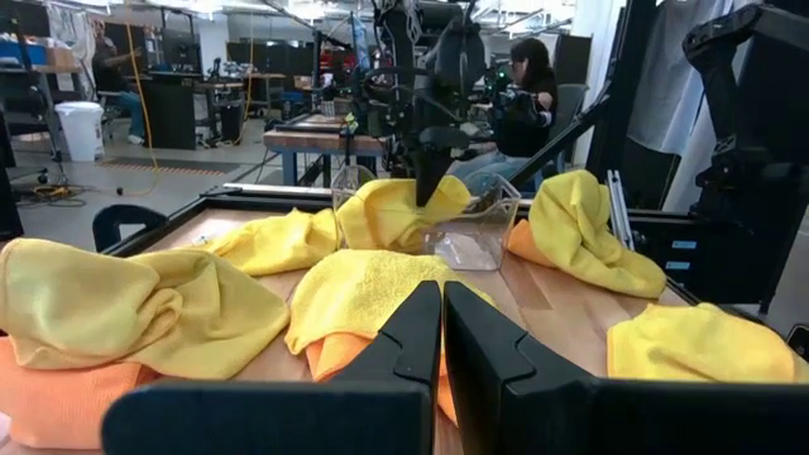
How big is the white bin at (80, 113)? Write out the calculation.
True size ≈ 53.7 cm
Edges: (79, 101), (79, 161)
Size in the image = 161 - 101 = 60 px
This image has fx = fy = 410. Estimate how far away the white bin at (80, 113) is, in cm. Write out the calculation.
Distance = focal length × true size / size in the image = 410 × 53.7 / 60 = 366.9 cm
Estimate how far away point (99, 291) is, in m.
0.300
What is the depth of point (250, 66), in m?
4.188
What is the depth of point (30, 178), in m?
3.305
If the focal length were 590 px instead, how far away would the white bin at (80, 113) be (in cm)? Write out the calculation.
Distance = focal length × true size / size in the image = 590 × 53.7 / 60 = 528.0 cm
